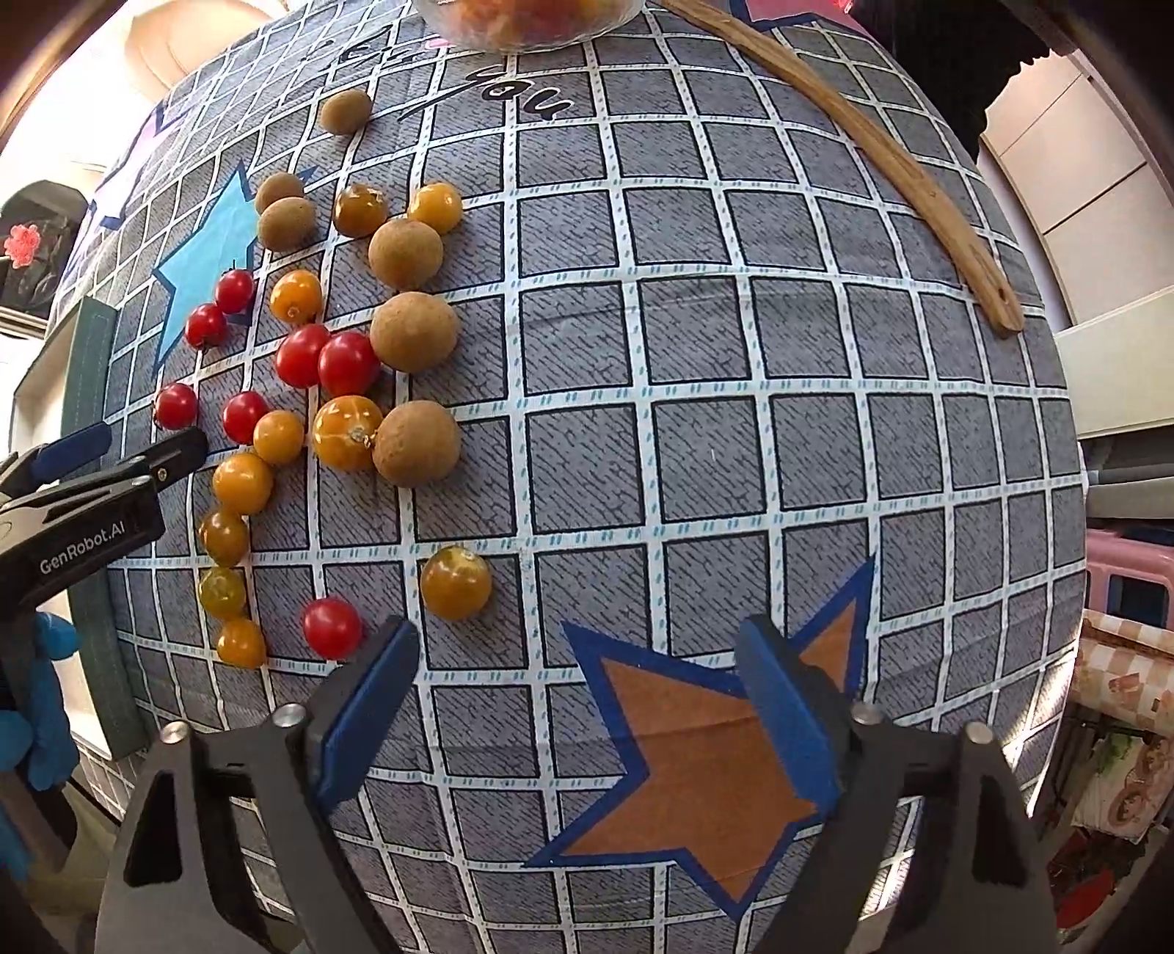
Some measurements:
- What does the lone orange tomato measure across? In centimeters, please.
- around 2.2 centimetres
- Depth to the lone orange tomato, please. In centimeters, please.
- around 12.6 centimetres
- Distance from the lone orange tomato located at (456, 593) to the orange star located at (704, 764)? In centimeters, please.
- around 10.3 centimetres
